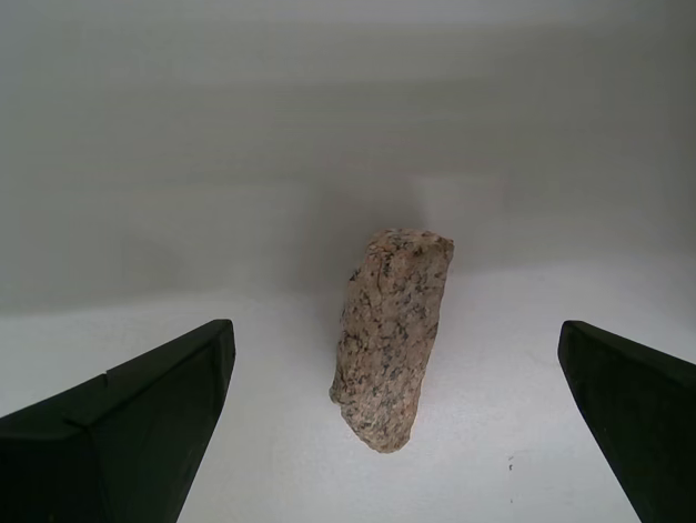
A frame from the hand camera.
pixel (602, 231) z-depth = 145 millimeters
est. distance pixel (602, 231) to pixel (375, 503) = 121 millimeters
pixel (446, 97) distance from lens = 135 millimeters
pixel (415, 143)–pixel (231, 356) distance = 83 millimeters
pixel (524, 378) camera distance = 148 millimeters
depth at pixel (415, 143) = 136 millimeters
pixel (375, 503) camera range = 149 millimeters
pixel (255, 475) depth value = 144 millimeters
